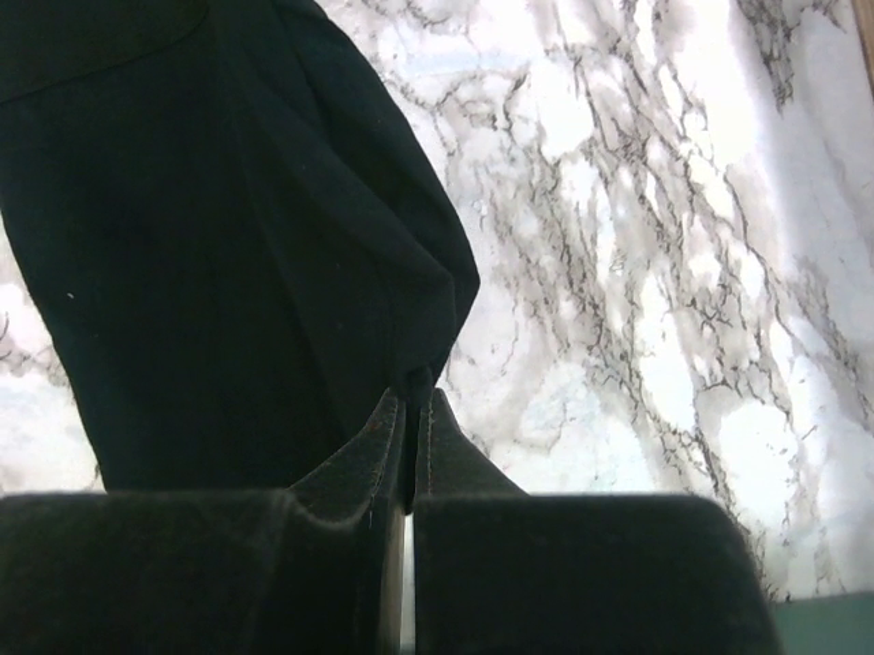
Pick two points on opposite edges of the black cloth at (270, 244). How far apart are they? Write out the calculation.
Actual span: about 16.4 cm
Endpoints: (11, 244), (467, 244)
Span in pixels = 467 - 11 = 456 px
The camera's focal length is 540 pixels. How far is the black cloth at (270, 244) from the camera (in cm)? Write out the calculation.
Depth = focal length * actual span / span in pixels = 540 * 16.4 / 456 = 19.4 cm
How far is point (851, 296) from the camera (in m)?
0.270
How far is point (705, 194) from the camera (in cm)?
25.3
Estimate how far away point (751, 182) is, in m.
0.258
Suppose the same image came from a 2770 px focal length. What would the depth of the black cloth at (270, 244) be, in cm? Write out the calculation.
Depth = focal length * actual span / span in pixels = 2770 * 16.4 / 456 = 99.6 cm
